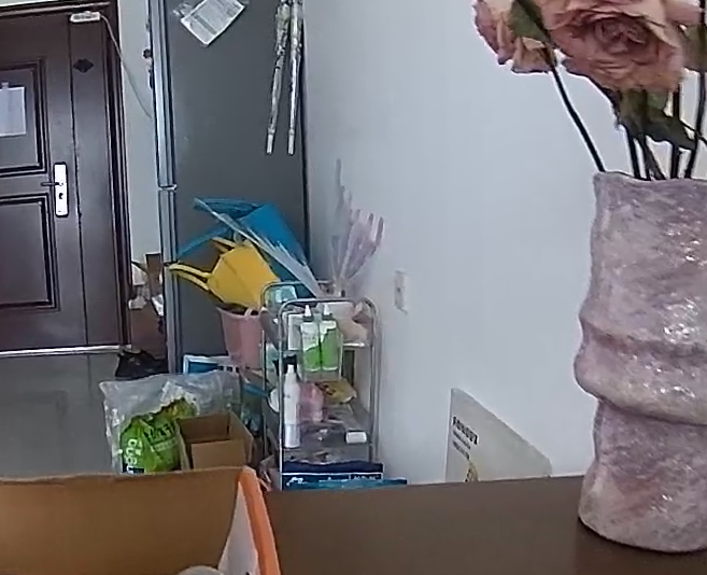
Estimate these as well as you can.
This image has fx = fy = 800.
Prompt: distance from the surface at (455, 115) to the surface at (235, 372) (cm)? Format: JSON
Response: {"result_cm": 145}

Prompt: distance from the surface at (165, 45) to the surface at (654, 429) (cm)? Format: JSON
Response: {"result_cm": 273}

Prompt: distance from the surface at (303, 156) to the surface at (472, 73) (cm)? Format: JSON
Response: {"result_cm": 168}

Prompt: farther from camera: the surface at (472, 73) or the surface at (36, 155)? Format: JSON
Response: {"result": "surface at (36, 155)"}

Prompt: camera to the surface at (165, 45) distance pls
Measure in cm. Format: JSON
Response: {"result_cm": 288}

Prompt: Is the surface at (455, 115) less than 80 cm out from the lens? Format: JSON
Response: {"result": false}

